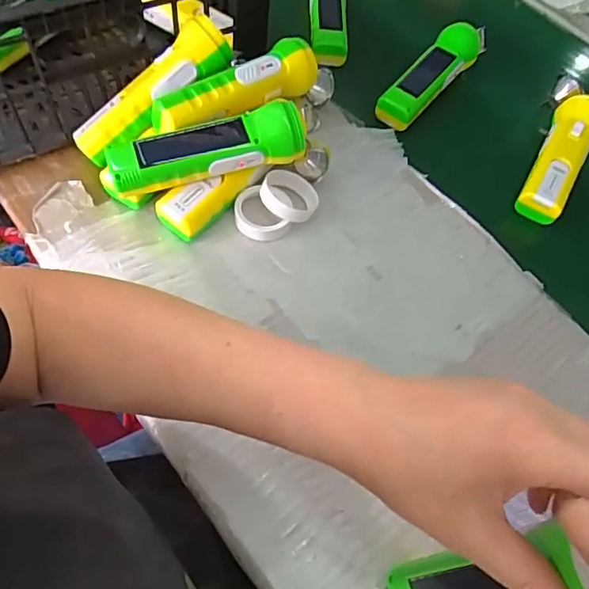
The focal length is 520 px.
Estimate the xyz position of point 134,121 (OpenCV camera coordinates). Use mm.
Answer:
(-140, -151, 453)

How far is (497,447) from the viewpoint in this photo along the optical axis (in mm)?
203

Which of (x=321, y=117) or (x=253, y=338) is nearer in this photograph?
(x=253, y=338)

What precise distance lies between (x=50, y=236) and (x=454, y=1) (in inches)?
25.38

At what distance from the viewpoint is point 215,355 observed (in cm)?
26.2

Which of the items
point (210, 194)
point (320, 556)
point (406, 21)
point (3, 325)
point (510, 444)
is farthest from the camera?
point (406, 21)

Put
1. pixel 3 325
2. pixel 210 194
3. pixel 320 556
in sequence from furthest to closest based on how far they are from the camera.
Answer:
pixel 210 194
pixel 320 556
pixel 3 325

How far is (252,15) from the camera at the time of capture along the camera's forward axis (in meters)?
0.494

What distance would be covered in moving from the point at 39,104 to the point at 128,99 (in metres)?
0.125

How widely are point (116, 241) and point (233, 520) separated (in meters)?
0.244

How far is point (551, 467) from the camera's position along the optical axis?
0.639 feet

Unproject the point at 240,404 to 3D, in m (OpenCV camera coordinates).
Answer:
(-0.027, 0.054, 0.255)

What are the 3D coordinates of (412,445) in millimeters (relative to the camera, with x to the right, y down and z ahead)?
(50, 63, 217)

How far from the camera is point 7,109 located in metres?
0.493

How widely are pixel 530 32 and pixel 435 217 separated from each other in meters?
0.363

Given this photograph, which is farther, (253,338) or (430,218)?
(430,218)

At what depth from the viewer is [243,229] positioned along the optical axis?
45.7cm

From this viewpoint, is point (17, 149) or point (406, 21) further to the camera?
point (406, 21)

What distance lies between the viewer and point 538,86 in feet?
2.145

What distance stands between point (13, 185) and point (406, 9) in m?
0.644

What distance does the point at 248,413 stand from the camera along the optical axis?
0.833 ft

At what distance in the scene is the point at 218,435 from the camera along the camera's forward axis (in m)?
0.373

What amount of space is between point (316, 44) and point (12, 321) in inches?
17.23
